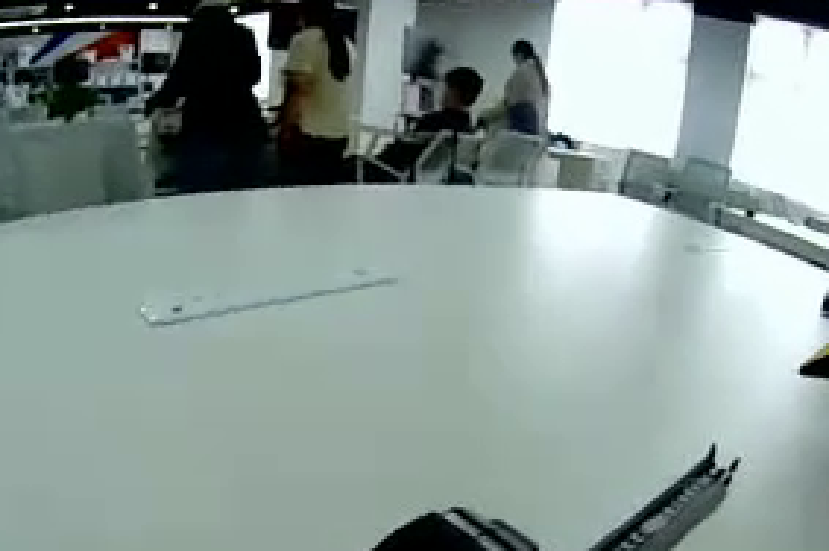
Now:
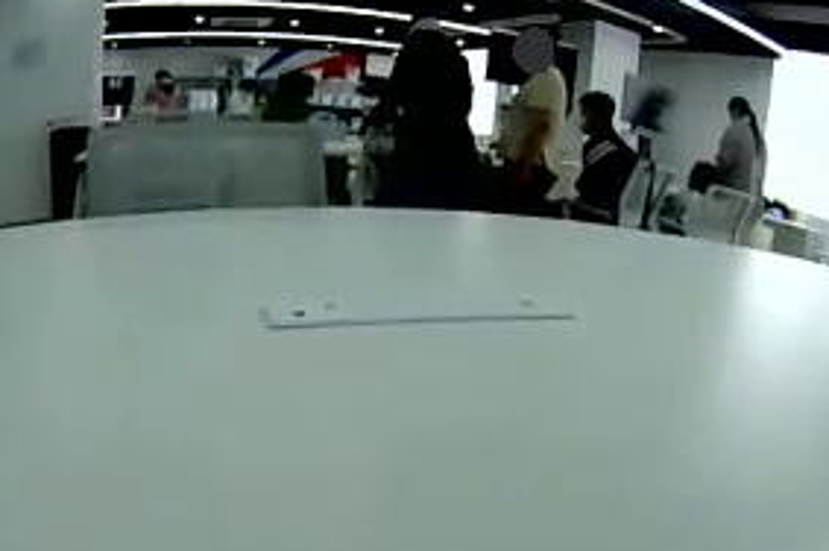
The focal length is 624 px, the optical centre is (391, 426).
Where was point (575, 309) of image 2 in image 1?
[407, 271]
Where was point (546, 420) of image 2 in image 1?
[417, 369]
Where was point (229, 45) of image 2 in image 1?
[4, 36]
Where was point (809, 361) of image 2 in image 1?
[615, 291]
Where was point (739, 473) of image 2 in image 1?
[576, 389]
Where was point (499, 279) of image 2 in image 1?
[333, 252]
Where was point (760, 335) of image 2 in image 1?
[568, 273]
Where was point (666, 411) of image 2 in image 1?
[507, 349]
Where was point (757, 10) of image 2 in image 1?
out of view
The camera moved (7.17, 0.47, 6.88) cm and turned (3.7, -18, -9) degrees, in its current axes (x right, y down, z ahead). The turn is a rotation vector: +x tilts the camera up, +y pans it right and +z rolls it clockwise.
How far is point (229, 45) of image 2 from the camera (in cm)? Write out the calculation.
Same point in image 1: (4, 36)
Lens distortion: too large to triangulate
Depth: about 494.3 cm
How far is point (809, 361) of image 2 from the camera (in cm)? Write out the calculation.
Same point in image 1: (615, 291)
Lens distortion: too large to triangulate
Depth: about 52.4 cm
